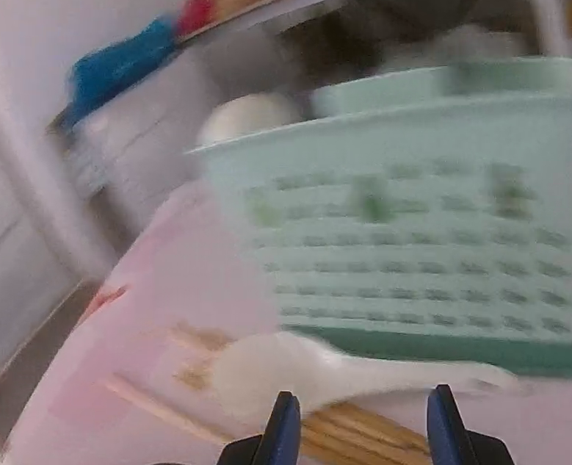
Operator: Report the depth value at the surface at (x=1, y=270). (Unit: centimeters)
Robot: 159.5
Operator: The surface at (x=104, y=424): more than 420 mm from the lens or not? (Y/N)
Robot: N.
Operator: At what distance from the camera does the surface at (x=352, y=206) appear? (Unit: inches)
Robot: 7.6
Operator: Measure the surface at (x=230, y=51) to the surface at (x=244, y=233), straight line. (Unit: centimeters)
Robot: 199.8
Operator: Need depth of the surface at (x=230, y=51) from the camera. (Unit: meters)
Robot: 2.023
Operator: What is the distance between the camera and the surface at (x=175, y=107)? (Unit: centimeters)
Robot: 112.4
